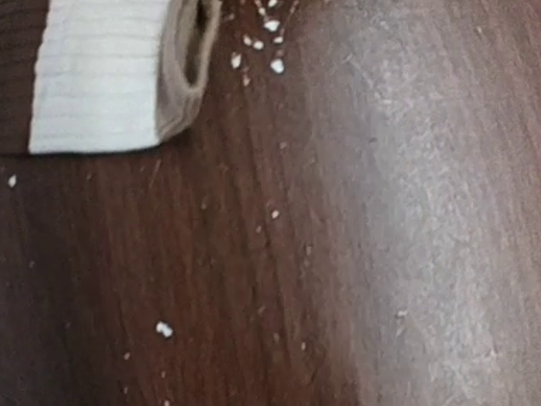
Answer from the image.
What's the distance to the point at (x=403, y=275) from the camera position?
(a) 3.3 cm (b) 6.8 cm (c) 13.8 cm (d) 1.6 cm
c
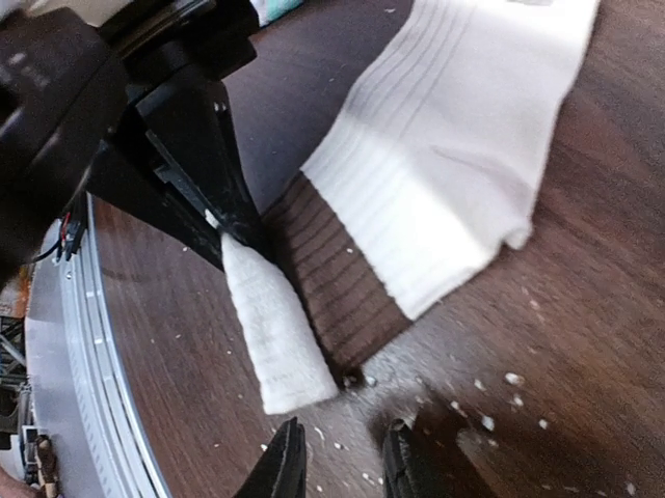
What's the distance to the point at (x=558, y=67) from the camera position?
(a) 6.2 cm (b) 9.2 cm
b
